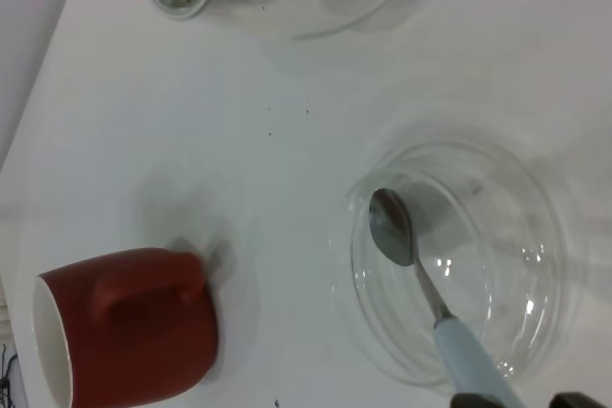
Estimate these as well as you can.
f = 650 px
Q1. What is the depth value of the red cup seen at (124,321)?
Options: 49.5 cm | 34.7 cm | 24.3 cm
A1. 34.7 cm

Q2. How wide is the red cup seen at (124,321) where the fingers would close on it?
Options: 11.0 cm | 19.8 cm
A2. 11.0 cm

